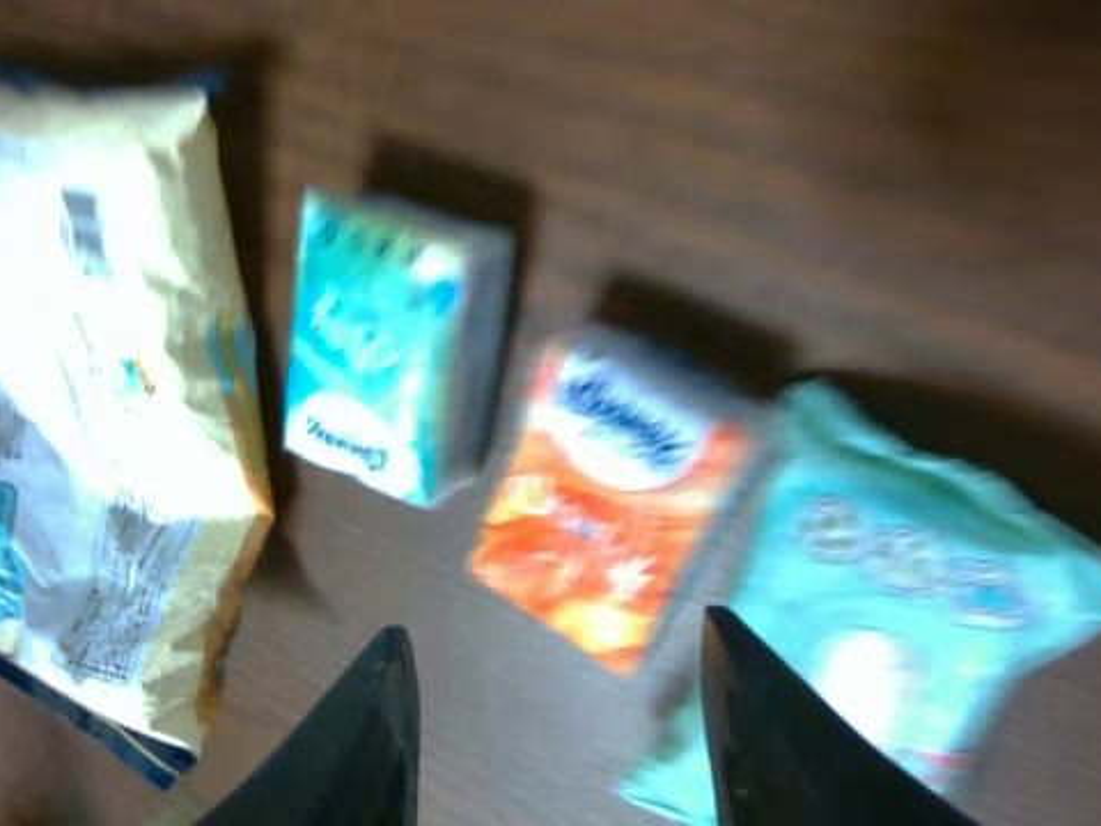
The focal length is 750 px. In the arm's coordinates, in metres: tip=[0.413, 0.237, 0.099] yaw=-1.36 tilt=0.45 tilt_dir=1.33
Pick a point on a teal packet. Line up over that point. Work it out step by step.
Teal packet: pixel (400, 267)
Spot straight below the gripper: (680, 496)
Gap right in the image ≈ -0.070 m
Gap up in the image ≈ 0.048 m
Image right, in the arm's axes = (cos(yaw), sin(yaw)) = (cos(-1.36), sin(-1.36)) = (0.209, -0.978)
Image up, in the arm's axes = (-sin(yaw), cos(yaw)) = (0.978, 0.209)
Move = gap right * image right + gap up * image up = -0.070 * (0.209, -0.978) + 0.048 * (0.978, 0.209) = (0.032, 0.078) m
New position = tip + move = (0.413, 0.237) + (0.032, 0.078) = (0.445, 0.315) m
Length of the move = sqrt(0.032^2 + 0.078^2) = 0.084 m
Lined up before the move (within 0.02 m)? 0.084 >= 0.02, so no
